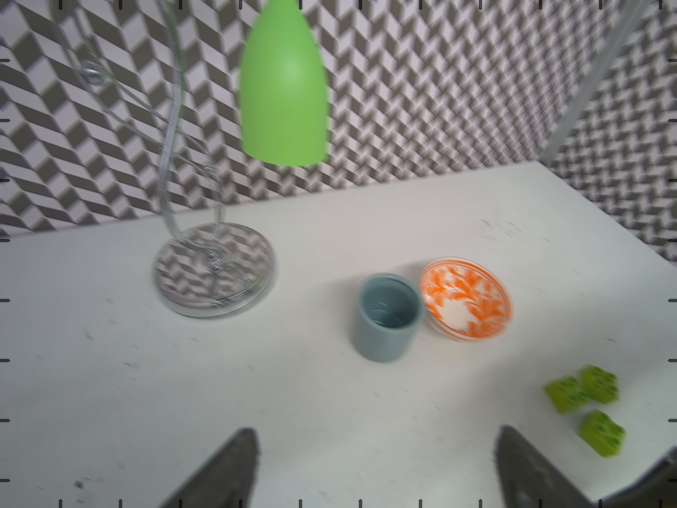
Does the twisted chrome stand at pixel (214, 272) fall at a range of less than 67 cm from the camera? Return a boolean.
True
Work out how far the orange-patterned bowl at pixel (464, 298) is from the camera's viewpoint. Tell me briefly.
The orange-patterned bowl at pixel (464, 298) sits about 37.9 cm away.
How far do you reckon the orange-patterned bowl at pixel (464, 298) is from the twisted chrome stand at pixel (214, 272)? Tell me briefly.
Straight line: 33.7 cm.
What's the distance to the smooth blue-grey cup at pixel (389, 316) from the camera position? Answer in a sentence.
The camera is 35.6 cm from the smooth blue-grey cup at pixel (389, 316).
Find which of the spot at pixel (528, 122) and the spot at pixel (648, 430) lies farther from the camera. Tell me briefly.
The spot at pixel (528, 122) is the farther one.
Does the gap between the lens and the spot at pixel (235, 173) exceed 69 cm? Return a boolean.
False
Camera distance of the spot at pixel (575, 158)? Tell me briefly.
Roughly 71.1 cm from the viewpoint.
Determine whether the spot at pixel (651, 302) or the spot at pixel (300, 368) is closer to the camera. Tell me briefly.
That's the spot at pixel (300, 368).
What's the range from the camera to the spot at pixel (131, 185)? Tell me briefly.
Its depth is about 45.6 cm.
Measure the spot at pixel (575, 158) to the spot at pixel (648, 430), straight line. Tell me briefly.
They're about 65.3 cm apart.
